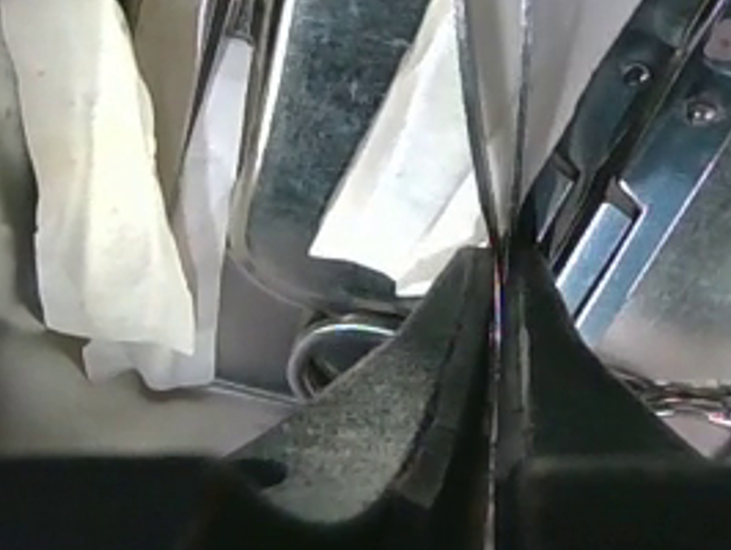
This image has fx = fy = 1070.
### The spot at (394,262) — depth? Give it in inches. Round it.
around 6 inches

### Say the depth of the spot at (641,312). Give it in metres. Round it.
around 0.16 metres

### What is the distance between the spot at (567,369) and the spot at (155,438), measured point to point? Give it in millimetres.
around 108 millimetres

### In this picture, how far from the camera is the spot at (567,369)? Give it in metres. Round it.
around 0.10 metres

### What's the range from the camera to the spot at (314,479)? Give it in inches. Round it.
around 3 inches

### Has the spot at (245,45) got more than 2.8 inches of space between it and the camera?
yes

